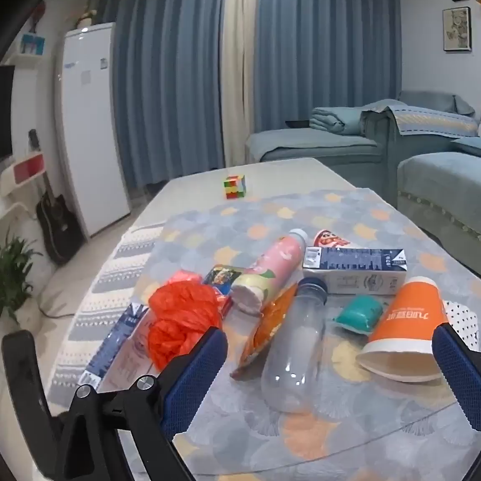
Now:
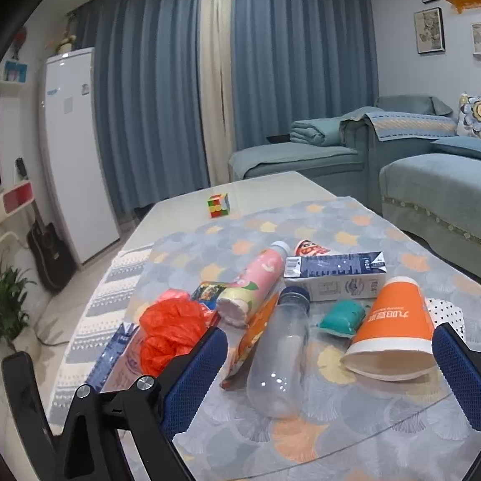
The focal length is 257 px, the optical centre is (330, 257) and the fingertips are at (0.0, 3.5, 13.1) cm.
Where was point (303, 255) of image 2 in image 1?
[323, 245]
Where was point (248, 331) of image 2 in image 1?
[263, 321]
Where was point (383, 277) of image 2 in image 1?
[403, 275]
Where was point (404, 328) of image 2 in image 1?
[422, 330]
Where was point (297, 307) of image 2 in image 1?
[315, 299]
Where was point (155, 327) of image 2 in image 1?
[166, 310]
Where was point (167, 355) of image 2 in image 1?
[177, 341]
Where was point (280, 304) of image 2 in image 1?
[298, 295]
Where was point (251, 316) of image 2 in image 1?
[266, 304]
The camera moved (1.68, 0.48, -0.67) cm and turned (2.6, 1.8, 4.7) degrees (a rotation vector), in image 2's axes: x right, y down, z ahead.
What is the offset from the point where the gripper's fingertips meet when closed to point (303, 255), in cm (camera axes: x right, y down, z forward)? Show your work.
In image 1: (323, 245)
Lens distortion: small
Without the rotation = (323, 245) rotated by (-2.6, -1.8, -4.7) degrees = (314, 258)
Disparity in x = 314 − 303 = 11 px
Pixels from centre = 314 − 330 = -16 px
Depth = (focal length × move right − pixels from centre × move ahead) ÷ disparity = (257 × 1.68 − (-16) × (-0.67)) ÷ 11 = (431.76 − 10.72) ÷ 11 = 421.04 ÷ 11 = 38.3 cm
Right of the camera = (x − centre x) × depth ÷ focal length = (303 − 330) × 38.3 ÷ 257 = -4.0 cm
Down from the camera = (y − centre y) × depth ÷ focal length = (255 − 257) × 38.3 ÷ 257 = -0.3 cm
From the fingertips = (right, down, depth) − fingertips = (-4.0, -0.3, 38.3) − (0.0, 3.5, 13.1) = (-4.0, -3.8, 25.2) cm
Is that point where the fingertips would close? no
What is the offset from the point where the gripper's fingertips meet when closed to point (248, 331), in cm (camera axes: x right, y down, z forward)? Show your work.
In image 1: (263, 321)
Lens distortion: too large to triangulate
Depth by eye ≈ 23.6 cm
Right of the camera ≈ -8.1 cm
Down from the camera ≈ 7.3 cm
From the fingertips = (right, down, depth) − fingertips = (-8.1, 7.3, 23.6) − (0.0, 3.5, 13.1) = (-8.1, 3.8, 10.5) cm
Is that point where the fingertips would close? no
